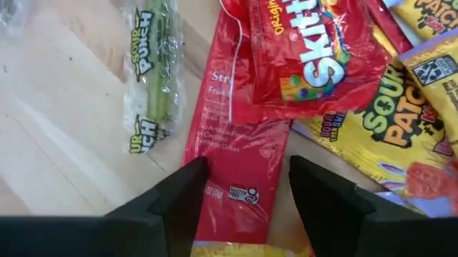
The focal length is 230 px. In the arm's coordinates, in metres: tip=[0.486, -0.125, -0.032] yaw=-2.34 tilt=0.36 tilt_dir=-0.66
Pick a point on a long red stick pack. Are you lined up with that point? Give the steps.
Long red stick pack: pixel (236, 171)
Where the gripper would land: (251, 167)
Gap right in the image ≈ -0.007 m
Gap up in the image ≈ -0.001 m
Image right, in the arm's axes = (cos(yaw), sin(yaw)) = (cos(-2.34), sin(-2.34)) = (-0.696, -0.718)
Image up, in the arm's axes = (-sin(yaw), cos(yaw)) = (0.718, -0.696)
Move = gap right * image right + gap up * image up = -0.007 * (-0.696, -0.718) + (-0.001) * (0.718, -0.696) = (0.004, 0.006) m
Target = tip + move = (0.486, -0.125) + (0.004, 0.006) = (0.490, -0.119) m
Distance to move = sqrt(0.004^2 + 0.006^2) = 0.007 m
Lined up (within 0.02 m)? 0.007 < 0.02, so yes
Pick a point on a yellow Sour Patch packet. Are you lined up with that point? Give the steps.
Yellow Sour Patch packet: pixel (401, 135)
Where the gripper would land: (251, 167)
Gap right in the image ≈ 0.058 m
Gap up in the image ≈ 0.016 m
Image right, in the arm's axes = (cos(yaw), sin(yaw)) = (cos(-2.34), sin(-2.34)) = (-0.696, -0.718)
Image up, in the arm's axes = (-sin(yaw), cos(yaw)) = (0.718, -0.696)
Move = gap right * image right + gap up * image up = 0.058 * (-0.696, -0.718) + 0.016 * (0.718, -0.696) = (-0.029, -0.053) m
Target = tip + move = (0.486, -0.125) + (-0.029, -0.053) = (0.457, -0.178) m
Distance to move = sqrt((-0.029)^2 + (-0.053)^2) = 0.060 m
Lined up (within 0.02 m)? 0.060 >= 0.02, so no
